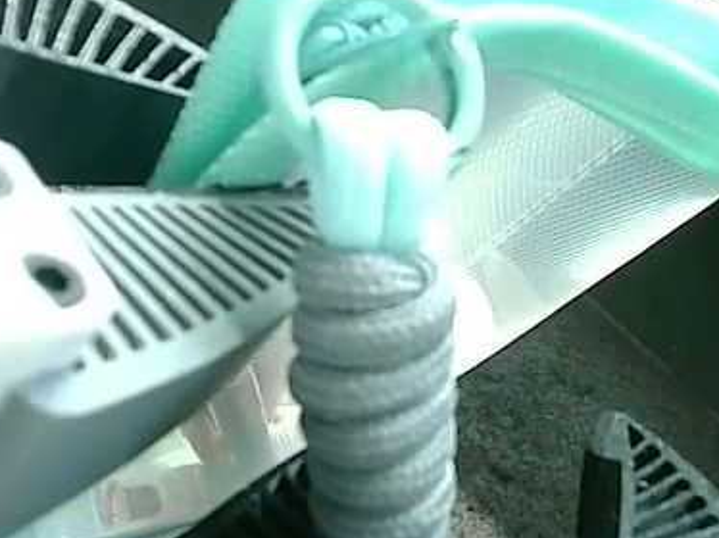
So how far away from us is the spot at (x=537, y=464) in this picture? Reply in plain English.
Roughly 0.320 m.
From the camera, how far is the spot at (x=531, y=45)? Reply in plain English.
0.122 m from the camera.
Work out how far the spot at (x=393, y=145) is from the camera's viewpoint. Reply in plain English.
I'd estimate 0.091 m.
